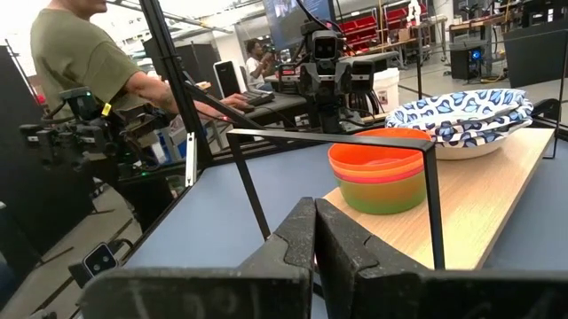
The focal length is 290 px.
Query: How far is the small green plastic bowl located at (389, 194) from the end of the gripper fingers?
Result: approx. 21.1 cm
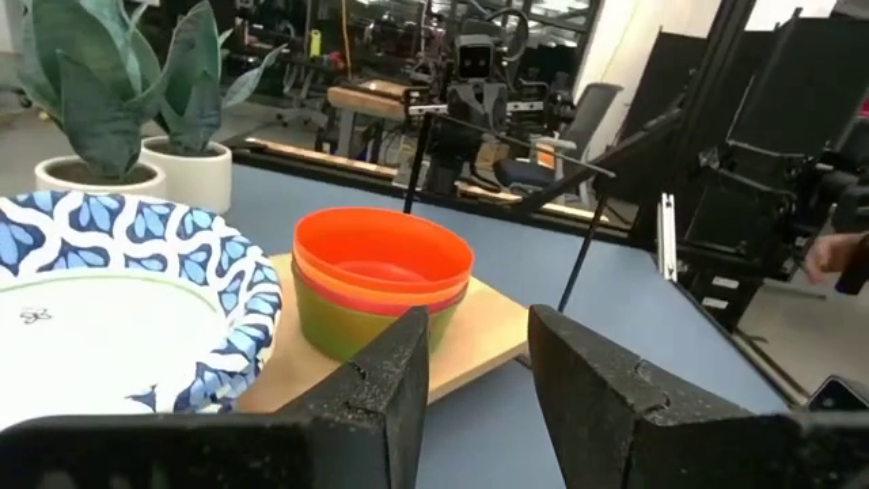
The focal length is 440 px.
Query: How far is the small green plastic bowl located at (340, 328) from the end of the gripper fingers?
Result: approx. 17.1 cm
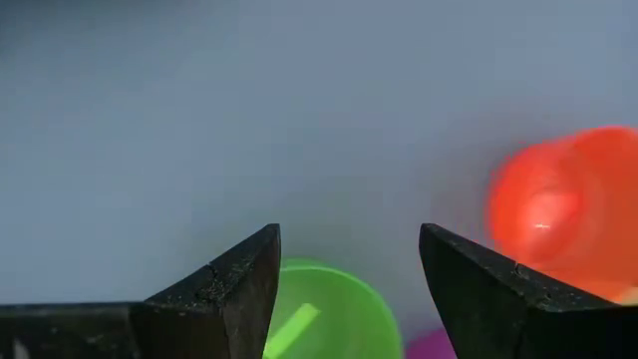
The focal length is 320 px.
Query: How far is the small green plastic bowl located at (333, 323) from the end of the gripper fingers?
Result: approx. 13.5 cm
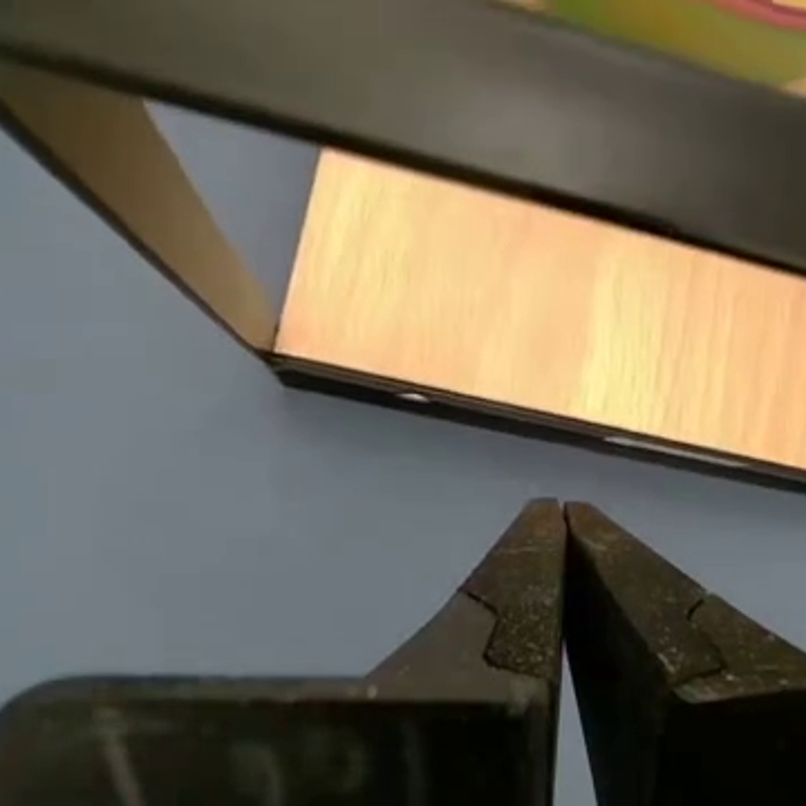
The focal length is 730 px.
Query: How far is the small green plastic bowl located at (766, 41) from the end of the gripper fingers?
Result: approx. 12.7 cm
